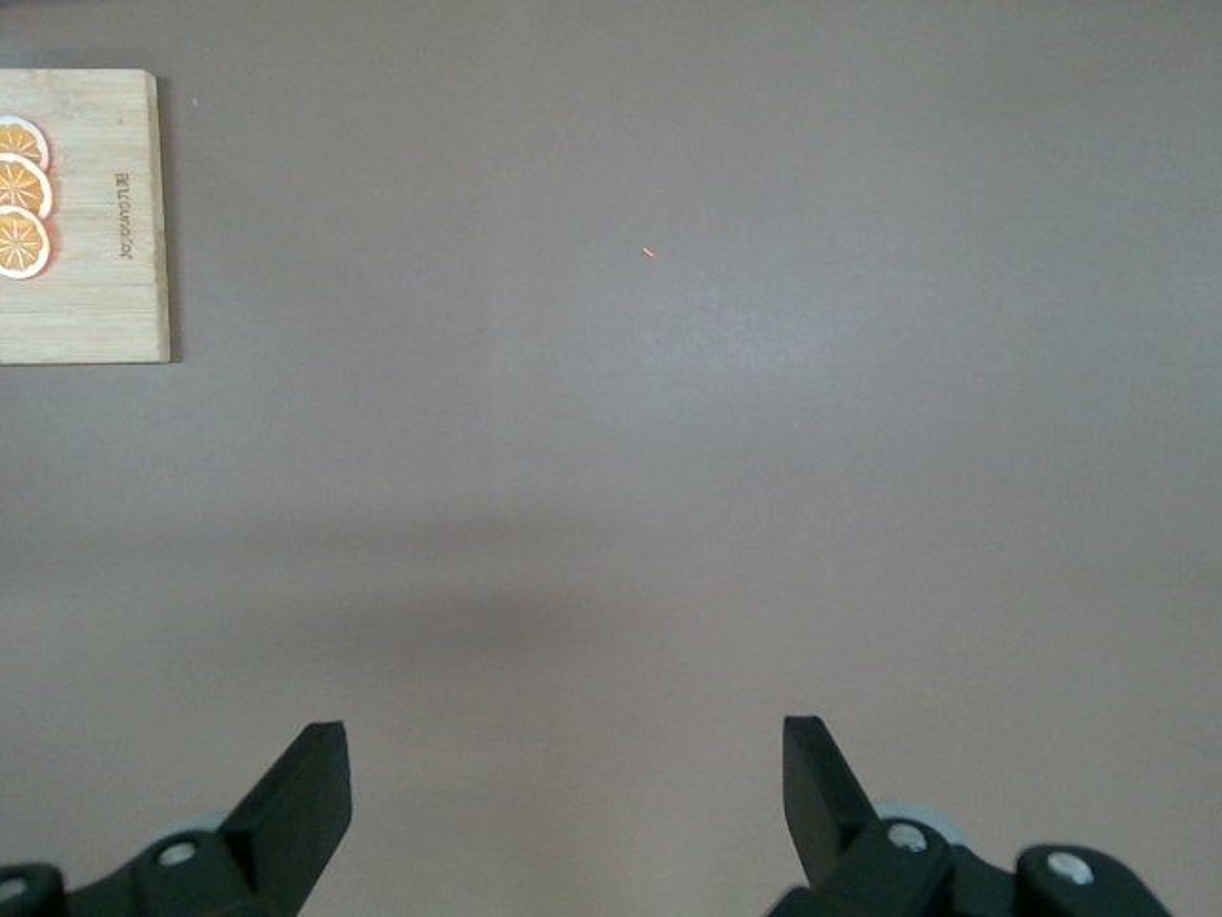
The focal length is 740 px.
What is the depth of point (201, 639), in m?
0.65
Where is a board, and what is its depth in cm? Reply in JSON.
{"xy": [96, 306], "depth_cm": 61.0}
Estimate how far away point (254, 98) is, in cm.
61.4
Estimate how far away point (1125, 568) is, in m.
0.65
